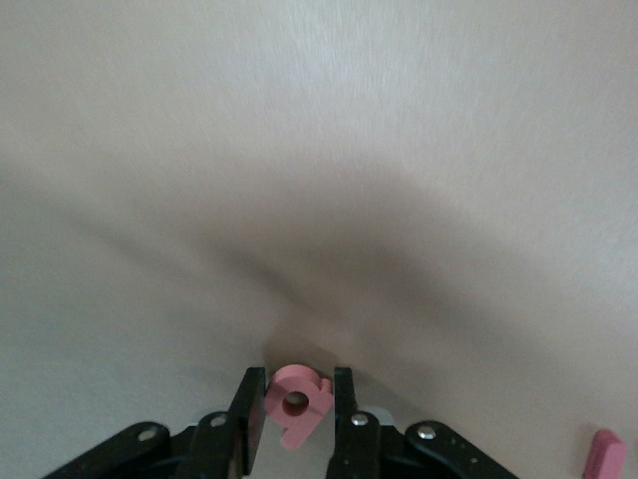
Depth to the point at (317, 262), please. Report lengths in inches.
It's about 6 in away.
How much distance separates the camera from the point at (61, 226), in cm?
Roughly 15 cm from the viewpoint.
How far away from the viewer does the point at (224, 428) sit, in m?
Roughly 0.11 m from the viewpoint.
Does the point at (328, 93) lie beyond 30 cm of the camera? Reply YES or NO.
NO.
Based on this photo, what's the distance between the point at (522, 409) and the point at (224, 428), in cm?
About 13 cm apart.
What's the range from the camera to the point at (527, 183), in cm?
Its depth is about 14 cm.
